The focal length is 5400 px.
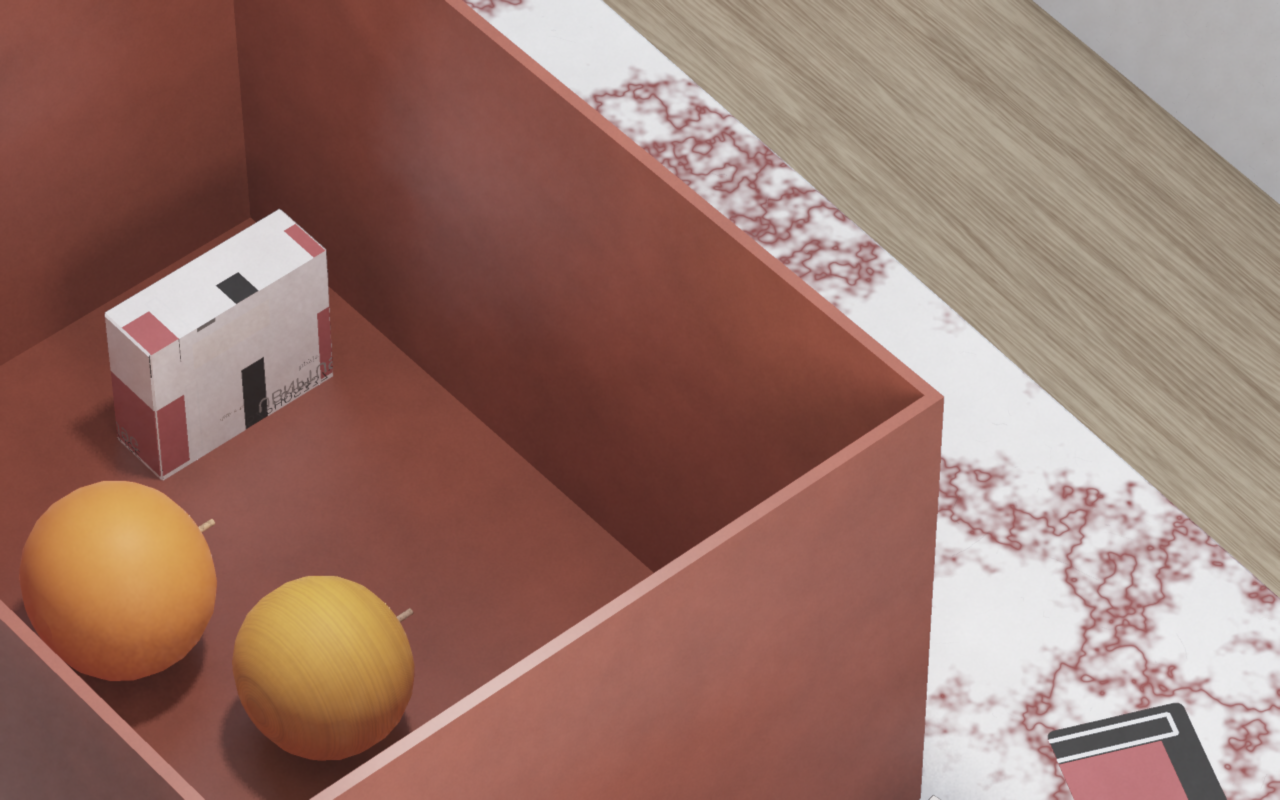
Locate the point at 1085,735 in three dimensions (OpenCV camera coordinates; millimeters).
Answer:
(166, 125, 2008)

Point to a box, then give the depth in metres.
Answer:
(220, 344), 2.064 metres

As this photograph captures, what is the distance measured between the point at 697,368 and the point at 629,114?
304 mm

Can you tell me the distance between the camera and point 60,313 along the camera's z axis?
7.016ft

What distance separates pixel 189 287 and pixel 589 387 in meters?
0.162

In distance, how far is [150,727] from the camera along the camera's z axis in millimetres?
2008

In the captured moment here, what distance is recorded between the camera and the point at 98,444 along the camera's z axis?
6.902ft

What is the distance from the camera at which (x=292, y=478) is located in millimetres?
2092

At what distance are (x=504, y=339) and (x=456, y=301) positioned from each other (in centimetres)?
2.9

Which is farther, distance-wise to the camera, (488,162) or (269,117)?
(269,117)

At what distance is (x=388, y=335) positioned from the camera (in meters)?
2.139

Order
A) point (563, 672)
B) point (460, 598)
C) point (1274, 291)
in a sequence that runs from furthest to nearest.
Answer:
point (1274, 291) > point (460, 598) > point (563, 672)

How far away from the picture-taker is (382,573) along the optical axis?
205.9cm

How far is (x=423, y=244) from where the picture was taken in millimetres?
2073

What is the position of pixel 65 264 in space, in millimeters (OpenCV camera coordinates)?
(-226, -53, 2122)

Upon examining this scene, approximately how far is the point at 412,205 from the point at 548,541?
13.9cm

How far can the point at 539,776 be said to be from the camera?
1.790 meters
